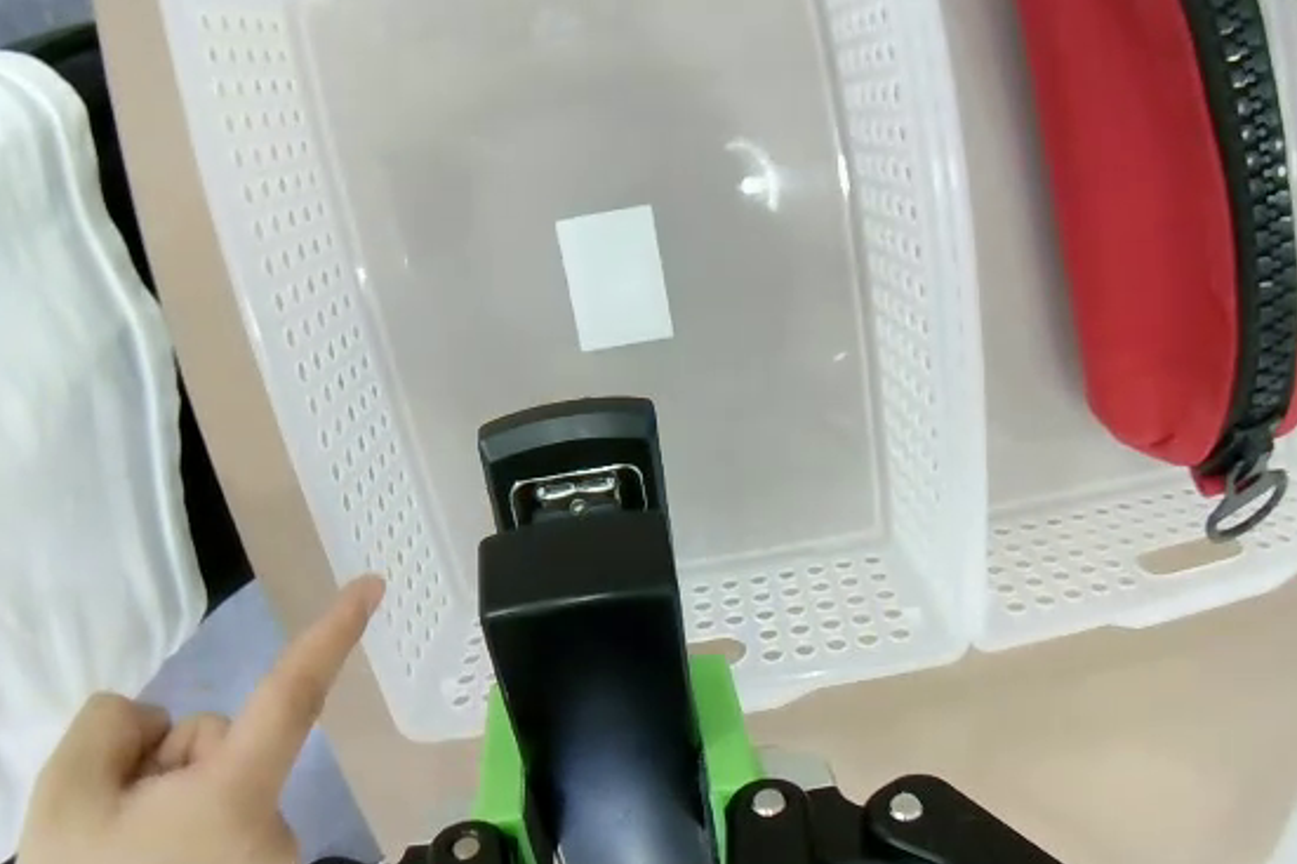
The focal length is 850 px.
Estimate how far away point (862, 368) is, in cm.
30.7
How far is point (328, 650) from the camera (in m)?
0.25
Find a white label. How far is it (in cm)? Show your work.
Location: (613, 278)
Endpoints: (602, 214), (626, 343)
Apparent size = √((626 - 602)² + (343 - 214)²) = 131 px
Physical size ≈ 4.8 cm
Depth = focal length × physical size / apparent size = 850 × 4.8 / 131 = 31.1 cm
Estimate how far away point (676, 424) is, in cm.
32.0
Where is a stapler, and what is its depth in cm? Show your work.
Location: (582, 679)
Endpoints: (502, 693), (688, 666)
Apparent size = √((688 - 502)² + (693 - 666)²) = 188 px
Physical size ≈ 2.6 cm
Depth = focal length × physical size / apparent size = 850 × 2.6 / 188 = 11.8 cm
